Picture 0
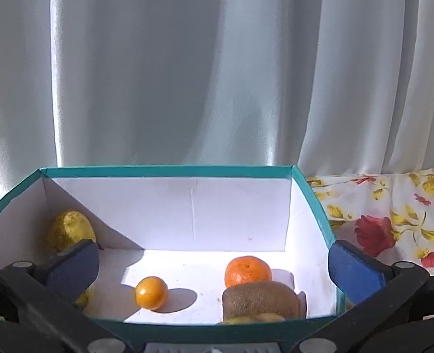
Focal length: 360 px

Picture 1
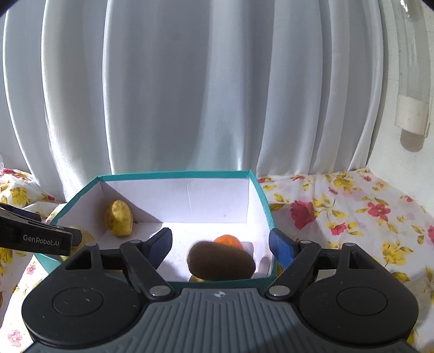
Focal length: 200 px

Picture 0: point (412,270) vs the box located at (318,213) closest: point (412,270)
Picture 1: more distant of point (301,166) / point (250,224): point (301,166)
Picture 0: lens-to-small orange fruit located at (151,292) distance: 12.2 in
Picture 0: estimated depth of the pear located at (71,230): 13.6 in
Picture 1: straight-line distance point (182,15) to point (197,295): 17.1 in
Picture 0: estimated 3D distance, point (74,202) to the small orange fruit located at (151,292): 5.7 in
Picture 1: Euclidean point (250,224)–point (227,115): 8.8 in
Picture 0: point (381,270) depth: 3.6 in
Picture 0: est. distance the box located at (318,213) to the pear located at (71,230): 9.5 in
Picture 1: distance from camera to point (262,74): 14.7 in
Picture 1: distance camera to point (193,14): 11.5 in
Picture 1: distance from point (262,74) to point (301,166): 10.1 in
